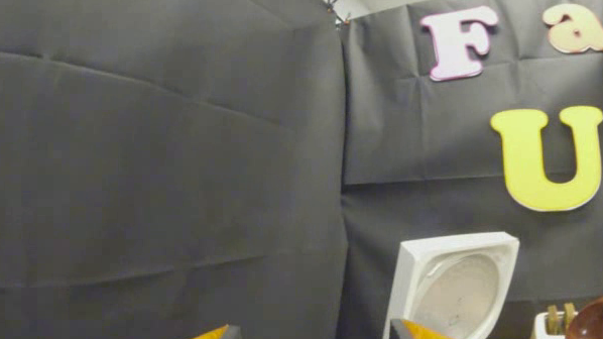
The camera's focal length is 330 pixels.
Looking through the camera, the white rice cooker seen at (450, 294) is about 44.9 centimetres away.
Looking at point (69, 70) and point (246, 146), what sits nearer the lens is point (69, 70).
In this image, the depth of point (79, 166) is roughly 44.7 centimetres.
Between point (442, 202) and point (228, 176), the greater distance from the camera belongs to point (442, 202).
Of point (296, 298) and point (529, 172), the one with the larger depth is point (296, 298).
